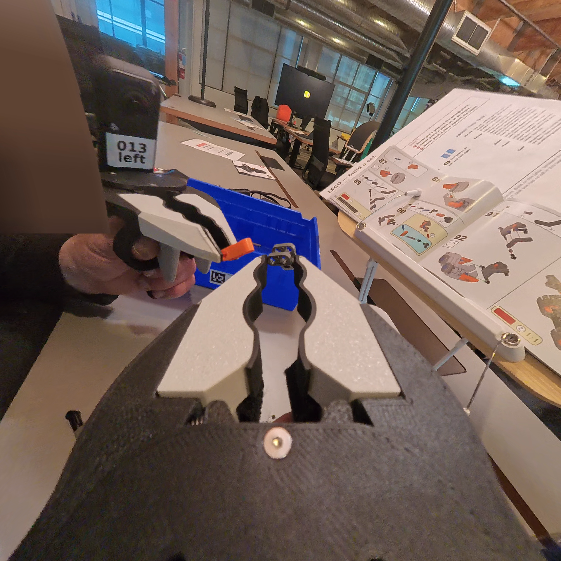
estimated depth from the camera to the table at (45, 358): 25.2 centimeters
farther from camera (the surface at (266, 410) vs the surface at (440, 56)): the surface at (440, 56)
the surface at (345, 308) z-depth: 9.2 centimeters
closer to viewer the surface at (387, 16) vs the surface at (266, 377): the surface at (266, 377)
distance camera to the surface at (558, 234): 22.7 centimeters
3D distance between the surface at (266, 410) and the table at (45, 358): 24.5 centimeters
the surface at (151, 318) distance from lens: 32.5 centimeters
